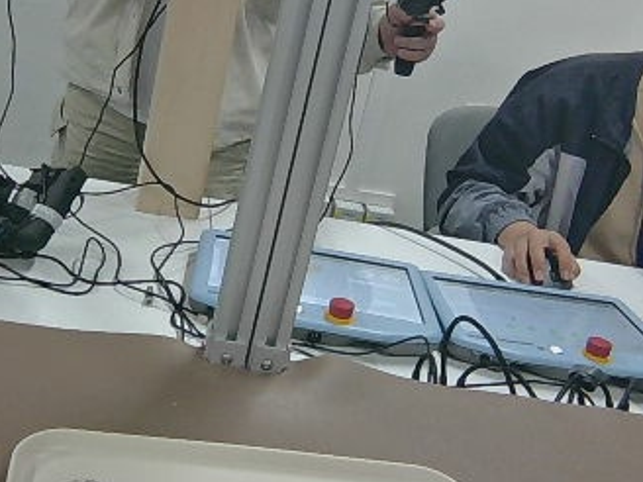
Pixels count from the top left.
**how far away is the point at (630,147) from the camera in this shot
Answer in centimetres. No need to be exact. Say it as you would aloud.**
One hundred fifty-nine centimetres

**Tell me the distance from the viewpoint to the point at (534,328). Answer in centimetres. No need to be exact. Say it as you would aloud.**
One hundred seventeen centimetres

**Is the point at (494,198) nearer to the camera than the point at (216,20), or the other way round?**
The point at (216,20)

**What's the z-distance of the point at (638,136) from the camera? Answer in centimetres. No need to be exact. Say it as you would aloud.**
One hundred fifty-eight centimetres

